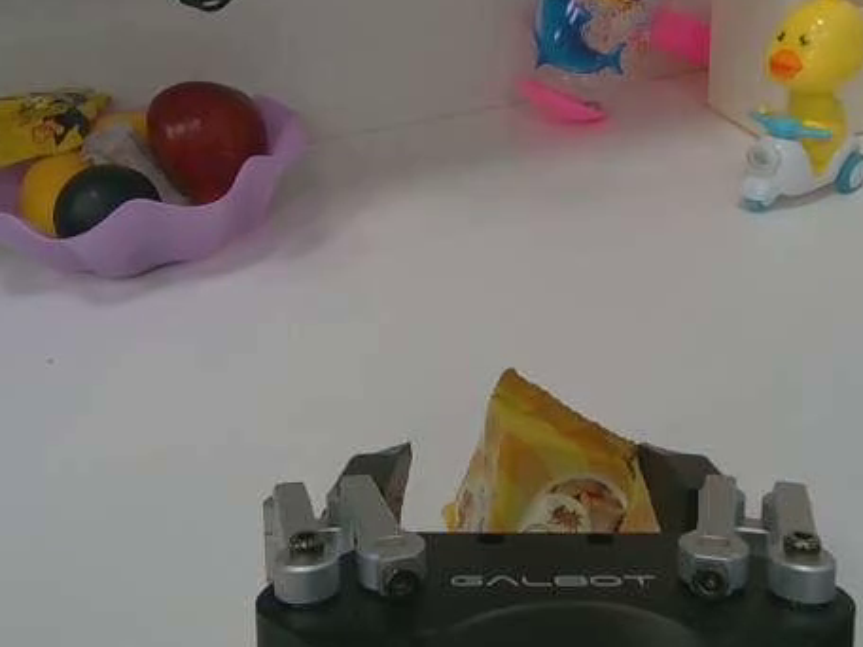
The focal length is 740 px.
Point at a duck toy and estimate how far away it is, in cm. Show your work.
Position in the image: (805, 152)
Edge pixels: (805, 4), (805, 193)
Span in the image = 193 - 4 = 189 px
Actual span: about 10.9 cm
Distance from the camera = focal length * actual span / span in the image = 740 * 10.9 / 189 = 42.7 cm
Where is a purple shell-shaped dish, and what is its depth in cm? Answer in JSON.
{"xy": [144, 235], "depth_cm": 41.3}
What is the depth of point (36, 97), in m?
0.48
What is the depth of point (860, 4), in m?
0.49
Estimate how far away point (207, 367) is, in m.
0.37
